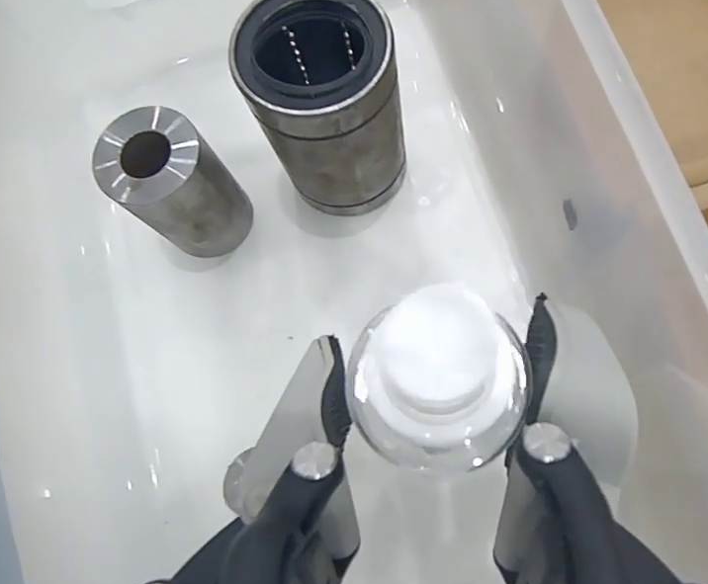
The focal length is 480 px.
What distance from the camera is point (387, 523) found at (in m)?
0.181

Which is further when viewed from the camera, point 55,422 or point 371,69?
point 55,422

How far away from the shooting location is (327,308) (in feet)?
0.687

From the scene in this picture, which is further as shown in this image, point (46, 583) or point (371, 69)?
point (46, 583)

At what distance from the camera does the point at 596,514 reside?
0.221 ft

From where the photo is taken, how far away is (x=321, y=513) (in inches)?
3.14

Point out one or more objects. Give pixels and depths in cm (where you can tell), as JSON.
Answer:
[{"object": "clear rectangular plastic bin", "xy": [680, 231]}, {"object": "white stepped core", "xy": [435, 389]}, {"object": "black-ringed bore", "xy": [329, 122], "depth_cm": 15.5}, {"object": "narrow bore", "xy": [145, 155], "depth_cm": 18.8}]

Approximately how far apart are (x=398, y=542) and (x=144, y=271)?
0.160m

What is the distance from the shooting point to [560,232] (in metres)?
0.160

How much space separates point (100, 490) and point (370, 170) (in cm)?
16.9

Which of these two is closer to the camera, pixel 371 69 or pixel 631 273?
pixel 631 273

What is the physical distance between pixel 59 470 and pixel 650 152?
24.3 centimetres

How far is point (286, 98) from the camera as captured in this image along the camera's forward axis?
154 mm

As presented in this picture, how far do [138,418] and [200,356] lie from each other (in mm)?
35

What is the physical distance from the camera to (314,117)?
0.152m

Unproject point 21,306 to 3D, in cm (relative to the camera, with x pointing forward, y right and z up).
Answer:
(23.3, -14.6, -0.7)

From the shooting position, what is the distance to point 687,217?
95 millimetres

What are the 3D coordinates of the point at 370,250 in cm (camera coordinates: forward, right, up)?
(21.3, 0.6, 1.8)
